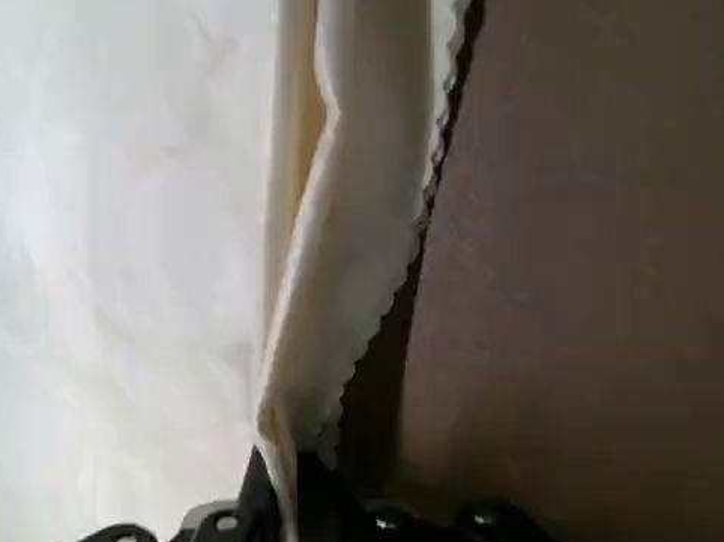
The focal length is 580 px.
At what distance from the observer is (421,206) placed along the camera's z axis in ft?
0.380

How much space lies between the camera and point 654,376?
9.4cm

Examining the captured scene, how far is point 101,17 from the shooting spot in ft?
0.581

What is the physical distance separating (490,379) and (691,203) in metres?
0.047

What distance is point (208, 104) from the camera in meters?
0.154

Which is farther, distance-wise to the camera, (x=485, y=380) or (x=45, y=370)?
(x=45, y=370)

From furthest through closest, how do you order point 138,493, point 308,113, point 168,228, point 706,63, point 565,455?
point 138,493 > point 168,228 > point 308,113 > point 565,455 > point 706,63

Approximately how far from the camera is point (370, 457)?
0.135 m

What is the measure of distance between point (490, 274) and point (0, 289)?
0.809 feet

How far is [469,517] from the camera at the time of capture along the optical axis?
110 mm

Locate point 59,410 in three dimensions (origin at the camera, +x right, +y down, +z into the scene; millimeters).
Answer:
(-127, 59, 237)

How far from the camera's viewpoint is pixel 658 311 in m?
0.092

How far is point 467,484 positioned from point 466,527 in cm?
1.3

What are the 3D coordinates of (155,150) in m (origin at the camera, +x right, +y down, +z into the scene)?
(-0.063, -0.037, 0.173)

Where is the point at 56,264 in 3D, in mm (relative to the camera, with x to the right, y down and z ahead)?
(-122, -2, 225)

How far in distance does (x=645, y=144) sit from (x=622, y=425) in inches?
1.79

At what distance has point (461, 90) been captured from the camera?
10.9 cm

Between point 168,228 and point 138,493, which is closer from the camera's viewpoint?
point 168,228

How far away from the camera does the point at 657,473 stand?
0.096 metres

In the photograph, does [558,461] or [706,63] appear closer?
[706,63]

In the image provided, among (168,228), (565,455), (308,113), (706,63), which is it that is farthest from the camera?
(168,228)

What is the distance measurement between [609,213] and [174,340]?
13.5cm

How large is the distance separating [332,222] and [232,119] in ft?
0.150
